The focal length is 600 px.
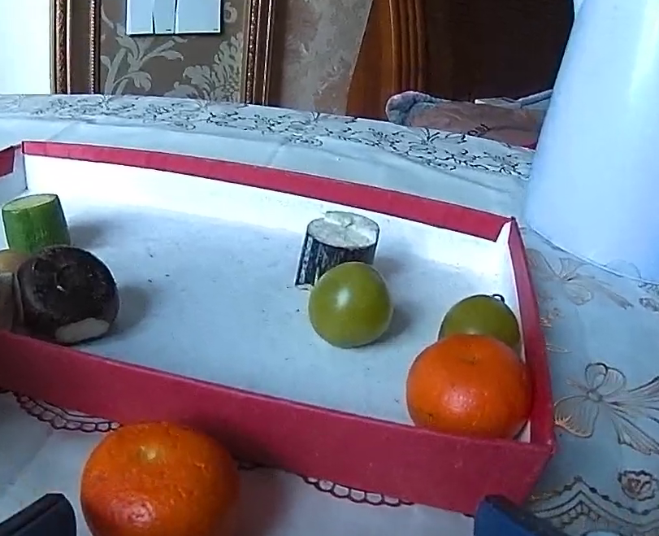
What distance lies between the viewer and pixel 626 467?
0.204 m

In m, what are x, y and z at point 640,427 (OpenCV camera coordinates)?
(0.134, 0.063, 0.227)

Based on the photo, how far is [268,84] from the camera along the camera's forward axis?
1.159m

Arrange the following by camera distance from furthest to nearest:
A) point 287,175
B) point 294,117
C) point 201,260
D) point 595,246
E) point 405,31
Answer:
point 405,31, point 294,117, point 595,246, point 287,175, point 201,260

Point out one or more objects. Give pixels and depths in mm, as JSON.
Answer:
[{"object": "loose orange", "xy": [159, 496], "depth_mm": 134}]

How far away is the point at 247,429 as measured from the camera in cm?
17.6

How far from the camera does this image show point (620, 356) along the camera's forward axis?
278 mm

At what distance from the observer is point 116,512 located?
0.133 meters

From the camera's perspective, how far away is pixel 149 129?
0.532 meters

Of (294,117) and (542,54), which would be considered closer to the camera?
(294,117)

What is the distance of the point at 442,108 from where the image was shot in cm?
117.5

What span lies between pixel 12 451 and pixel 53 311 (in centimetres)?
6.0

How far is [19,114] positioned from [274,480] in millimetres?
564

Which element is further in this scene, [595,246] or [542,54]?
[542,54]

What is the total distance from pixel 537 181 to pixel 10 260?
13.92 inches

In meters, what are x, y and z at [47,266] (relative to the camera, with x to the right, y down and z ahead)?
(-0.112, -0.003, 0.224)

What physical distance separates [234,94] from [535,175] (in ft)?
2.657

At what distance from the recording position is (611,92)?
36.6 centimetres
